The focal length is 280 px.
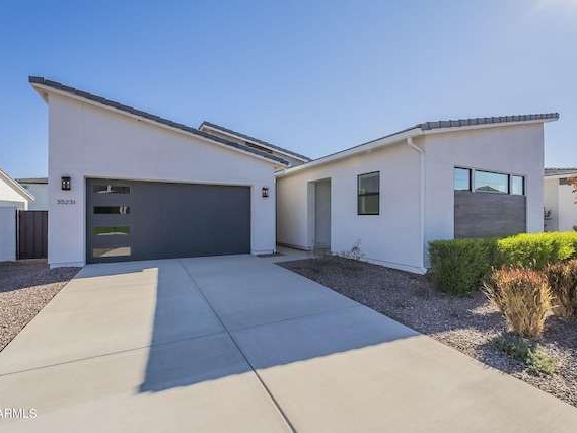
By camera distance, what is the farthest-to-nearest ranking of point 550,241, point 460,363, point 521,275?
point 550,241 → point 521,275 → point 460,363

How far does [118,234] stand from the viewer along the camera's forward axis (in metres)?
8.55

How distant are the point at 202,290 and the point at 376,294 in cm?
349

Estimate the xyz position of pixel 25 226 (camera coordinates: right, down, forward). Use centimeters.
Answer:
(-883, 34, 930)

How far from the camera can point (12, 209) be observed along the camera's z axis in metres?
8.74

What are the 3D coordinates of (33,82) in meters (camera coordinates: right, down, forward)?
(-6.74, -3.55, 7.32)

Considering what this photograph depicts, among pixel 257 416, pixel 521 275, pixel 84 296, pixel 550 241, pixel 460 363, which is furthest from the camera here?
pixel 550 241

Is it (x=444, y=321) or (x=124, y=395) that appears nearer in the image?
(x=124, y=395)

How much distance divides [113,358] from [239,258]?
6380 mm

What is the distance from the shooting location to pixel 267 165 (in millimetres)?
10365

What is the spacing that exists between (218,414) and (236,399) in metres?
0.21

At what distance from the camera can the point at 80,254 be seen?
7.91 meters

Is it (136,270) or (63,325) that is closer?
(63,325)

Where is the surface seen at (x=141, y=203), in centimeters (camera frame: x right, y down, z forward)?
(-467, -42, 880)

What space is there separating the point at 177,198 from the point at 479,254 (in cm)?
851

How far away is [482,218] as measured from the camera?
8.10m

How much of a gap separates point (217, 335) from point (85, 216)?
274 inches

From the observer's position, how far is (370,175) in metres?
8.68

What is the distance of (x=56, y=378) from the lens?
2.64 meters

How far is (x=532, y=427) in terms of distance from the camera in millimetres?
2066

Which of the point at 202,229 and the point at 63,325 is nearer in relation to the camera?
the point at 63,325

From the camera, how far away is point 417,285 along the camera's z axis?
6.13 metres

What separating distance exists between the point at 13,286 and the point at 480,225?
1164 centimetres
